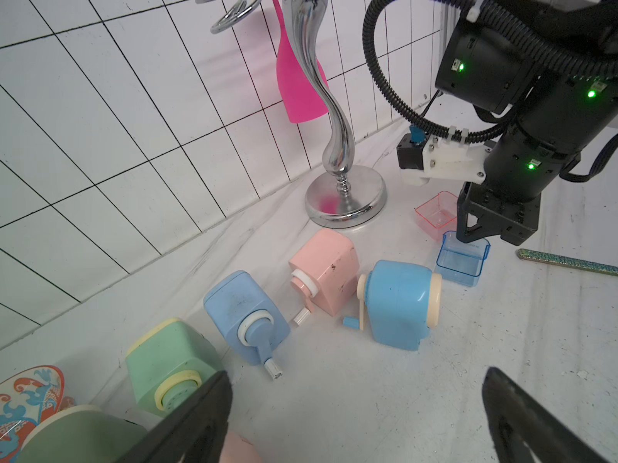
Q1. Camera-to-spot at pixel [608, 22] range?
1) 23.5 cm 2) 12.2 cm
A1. 2)

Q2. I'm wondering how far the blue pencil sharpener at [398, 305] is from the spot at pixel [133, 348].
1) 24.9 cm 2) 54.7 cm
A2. 1)

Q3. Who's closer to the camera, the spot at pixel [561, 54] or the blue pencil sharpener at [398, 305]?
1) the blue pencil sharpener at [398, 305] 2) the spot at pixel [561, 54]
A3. 2)

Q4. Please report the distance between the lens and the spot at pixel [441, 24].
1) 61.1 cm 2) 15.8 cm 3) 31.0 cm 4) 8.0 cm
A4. 1)

